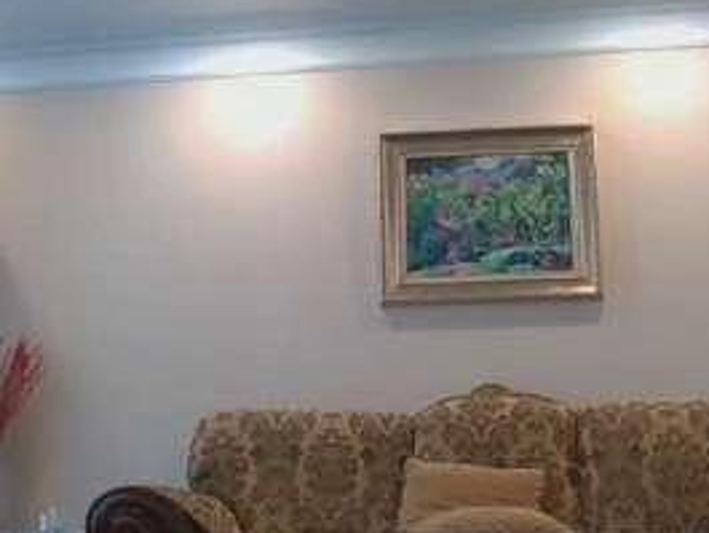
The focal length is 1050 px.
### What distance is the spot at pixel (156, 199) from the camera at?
Around 4.16 m.

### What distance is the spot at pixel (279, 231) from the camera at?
Around 4.08 m.

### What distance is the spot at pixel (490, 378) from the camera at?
Around 3.84 m.

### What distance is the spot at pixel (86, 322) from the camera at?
Around 4.05 m.

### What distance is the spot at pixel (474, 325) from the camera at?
Around 3.90 m.

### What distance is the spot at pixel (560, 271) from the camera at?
Around 3.92 m.

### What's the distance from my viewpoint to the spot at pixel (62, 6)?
Around 4.19 m.

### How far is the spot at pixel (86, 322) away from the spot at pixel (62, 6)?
Around 1.25 m.

